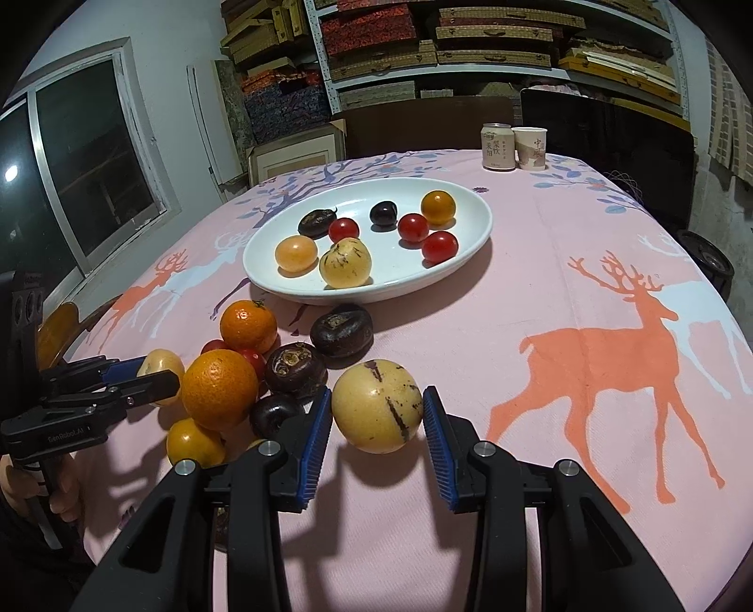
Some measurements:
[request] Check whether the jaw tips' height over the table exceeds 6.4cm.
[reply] no
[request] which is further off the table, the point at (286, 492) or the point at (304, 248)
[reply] the point at (286, 492)
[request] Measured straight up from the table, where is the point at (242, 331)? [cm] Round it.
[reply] 3cm
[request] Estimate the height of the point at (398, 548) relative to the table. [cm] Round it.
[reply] 0cm
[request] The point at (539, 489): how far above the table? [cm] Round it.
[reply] 6cm
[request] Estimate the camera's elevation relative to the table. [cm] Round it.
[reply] 14cm
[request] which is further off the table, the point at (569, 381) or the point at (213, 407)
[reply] the point at (213, 407)
